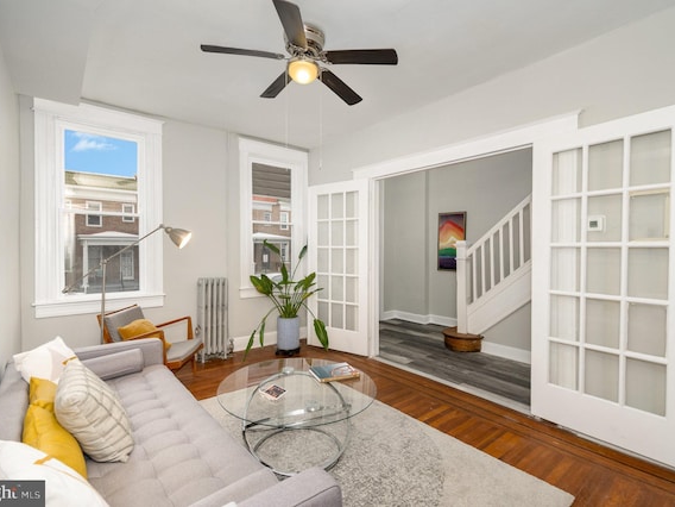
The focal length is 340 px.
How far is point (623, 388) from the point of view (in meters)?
2.23

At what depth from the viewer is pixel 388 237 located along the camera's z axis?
22.7ft

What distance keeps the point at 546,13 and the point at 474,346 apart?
11.8 ft

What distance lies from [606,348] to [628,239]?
2.48 ft

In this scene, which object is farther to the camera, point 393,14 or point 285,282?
point 285,282

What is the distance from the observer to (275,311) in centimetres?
478

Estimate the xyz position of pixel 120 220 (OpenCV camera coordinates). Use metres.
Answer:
(-2.34, -0.35, 3.73)

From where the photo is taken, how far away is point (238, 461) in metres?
1.47

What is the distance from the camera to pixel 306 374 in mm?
2694

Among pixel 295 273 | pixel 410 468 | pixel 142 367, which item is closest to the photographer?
pixel 410 468

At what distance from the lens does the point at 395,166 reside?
3.84m

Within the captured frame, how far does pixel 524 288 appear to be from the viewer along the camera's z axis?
4.10 m

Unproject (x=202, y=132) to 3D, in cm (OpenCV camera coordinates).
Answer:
(-164, -147, 419)

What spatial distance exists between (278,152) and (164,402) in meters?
3.54

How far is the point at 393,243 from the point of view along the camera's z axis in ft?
22.4

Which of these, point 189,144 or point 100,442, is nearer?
point 100,442

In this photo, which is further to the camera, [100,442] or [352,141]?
[352,141]

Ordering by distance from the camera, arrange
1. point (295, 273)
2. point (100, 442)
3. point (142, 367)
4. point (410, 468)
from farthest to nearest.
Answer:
point (295, 273) > point (142, 367) > point (410, 468) > point (100, 442)

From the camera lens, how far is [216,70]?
2.89 meters

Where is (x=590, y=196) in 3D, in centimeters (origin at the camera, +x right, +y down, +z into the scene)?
(180, -40, 241)

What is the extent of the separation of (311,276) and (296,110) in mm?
1957

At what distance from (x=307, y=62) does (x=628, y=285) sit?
2.55 meters

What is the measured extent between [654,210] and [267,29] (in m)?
2.80
